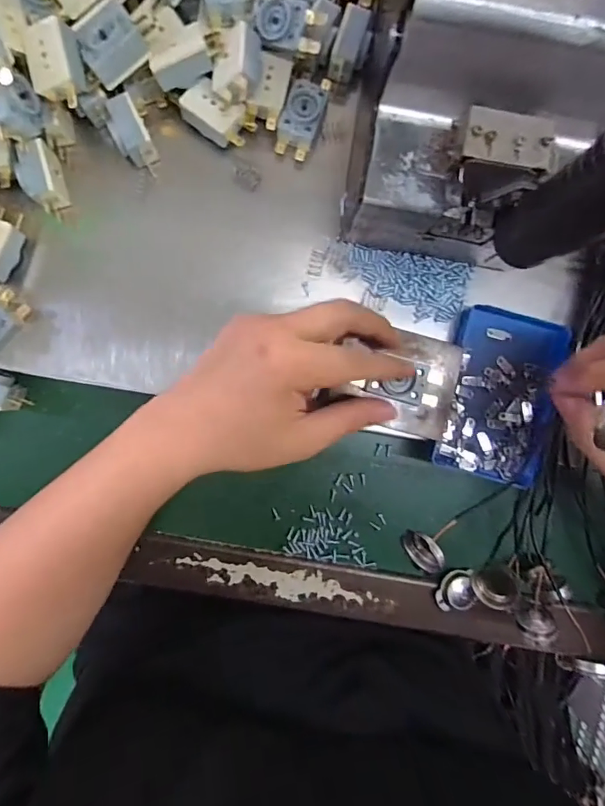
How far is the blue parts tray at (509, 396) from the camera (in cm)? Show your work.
Edges: (517, 313), (480, 477)
Actual size ≈ 11.7 cm
Apparent size = √((517 − 480)² + (477 − 313)²) = 168 px
Focal length ≈ 460 px
Distance from the camera = focal length × actual size ÷ apparent size = 460 × 11.7 ÷ 168 = 32.0 cm
